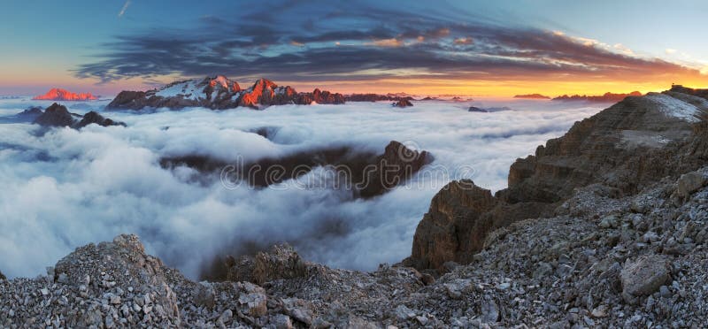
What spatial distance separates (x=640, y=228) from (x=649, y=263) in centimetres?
401

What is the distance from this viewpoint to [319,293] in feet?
61.6

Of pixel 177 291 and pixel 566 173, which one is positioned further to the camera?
pixel 566 173

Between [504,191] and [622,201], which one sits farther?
[504,191]

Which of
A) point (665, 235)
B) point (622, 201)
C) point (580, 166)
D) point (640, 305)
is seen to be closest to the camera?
point (640, 305)

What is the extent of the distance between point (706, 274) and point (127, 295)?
14.6 meters

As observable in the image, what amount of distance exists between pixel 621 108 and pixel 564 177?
54.8 ft

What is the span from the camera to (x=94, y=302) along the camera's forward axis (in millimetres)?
9781

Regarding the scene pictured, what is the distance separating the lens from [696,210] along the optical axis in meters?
12.3

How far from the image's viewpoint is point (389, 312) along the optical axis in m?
12.8

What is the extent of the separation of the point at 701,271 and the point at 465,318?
6.02 m

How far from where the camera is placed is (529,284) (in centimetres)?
1339

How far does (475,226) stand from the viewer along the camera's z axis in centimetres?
4816

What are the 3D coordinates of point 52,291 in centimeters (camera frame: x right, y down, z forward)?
(-765, 322, 987)

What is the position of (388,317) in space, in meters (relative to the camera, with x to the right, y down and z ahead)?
(1.10, 4.95, 12.61)

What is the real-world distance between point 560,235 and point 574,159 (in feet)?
136

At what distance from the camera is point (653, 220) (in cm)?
1363

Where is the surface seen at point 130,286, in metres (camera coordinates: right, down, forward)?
(-6.20, 3.40, 10.80)

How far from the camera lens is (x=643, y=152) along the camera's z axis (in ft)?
138

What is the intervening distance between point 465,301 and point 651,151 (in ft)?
113

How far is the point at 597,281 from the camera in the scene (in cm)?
1122

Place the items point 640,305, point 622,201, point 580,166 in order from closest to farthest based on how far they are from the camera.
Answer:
point 640,305, point 622,201, point 580,166

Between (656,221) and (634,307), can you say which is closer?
(634,307)
